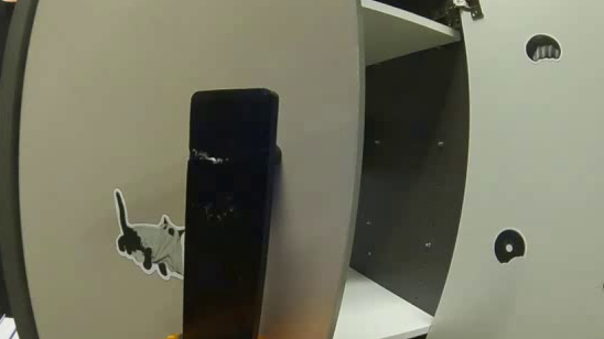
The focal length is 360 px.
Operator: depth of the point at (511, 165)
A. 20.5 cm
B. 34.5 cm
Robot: B.
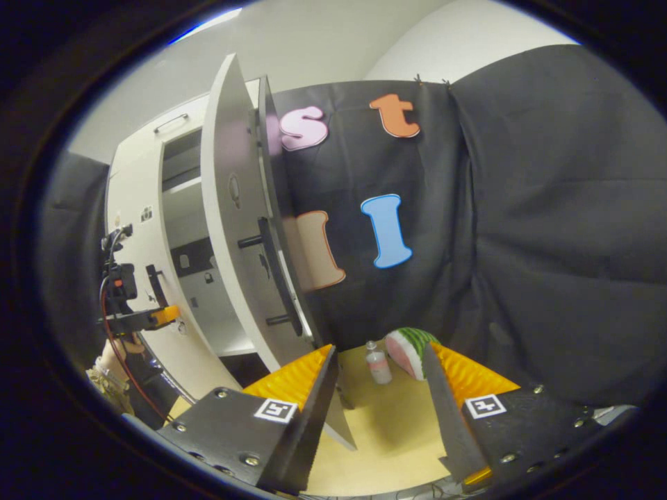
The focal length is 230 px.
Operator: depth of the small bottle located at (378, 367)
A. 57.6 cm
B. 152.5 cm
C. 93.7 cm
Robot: A.
